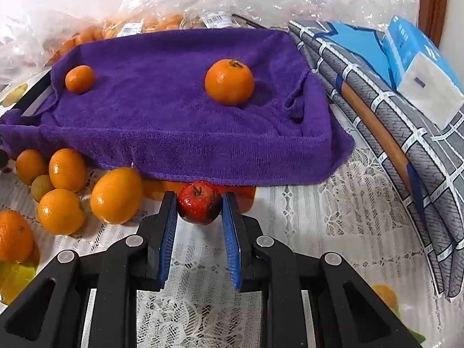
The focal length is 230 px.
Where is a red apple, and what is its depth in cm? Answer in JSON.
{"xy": [200, 201], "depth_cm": 10.6}
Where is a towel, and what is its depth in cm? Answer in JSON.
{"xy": [147, 114], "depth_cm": 20.9}
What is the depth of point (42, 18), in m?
0.284
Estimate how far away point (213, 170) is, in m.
0.142
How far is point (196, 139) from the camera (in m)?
0.135
